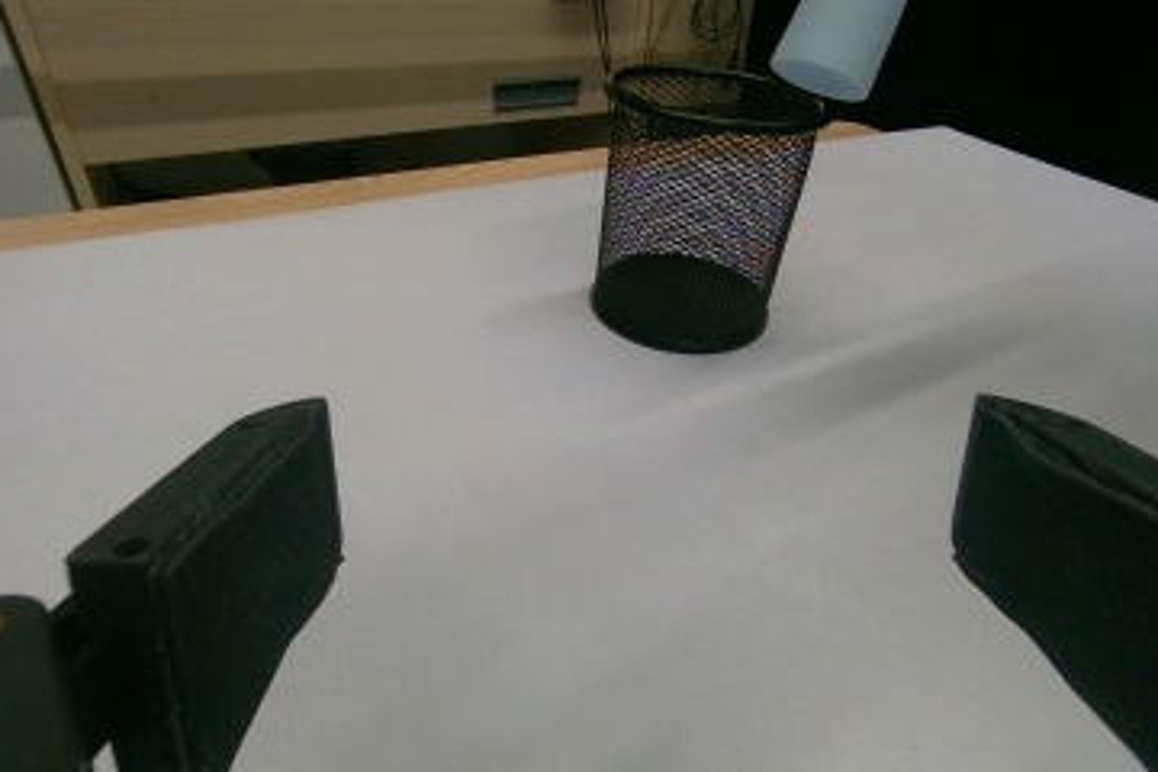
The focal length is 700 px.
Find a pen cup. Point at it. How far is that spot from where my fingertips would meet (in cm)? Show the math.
Where the fingertips would meet: pixel (629, 431), depth ≈ 11.4 cm
Pen cup: pixel (712, 127), depth ≈ 24.7 cm
Forward = object depth − fingertip depth = 24.7 − 11.4 = 13.3 cm
Right of the fingertips ≈ 4.1 cm
Down from the fingertips ≈ -9.9 cm
Straight-line distance = √(forward² + right² + down²) = √(13.3² + 4.1² + (-9.9)²) = 17.1 cm
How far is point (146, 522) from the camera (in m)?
0.062
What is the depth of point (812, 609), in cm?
19.8
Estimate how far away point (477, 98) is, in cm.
145.9
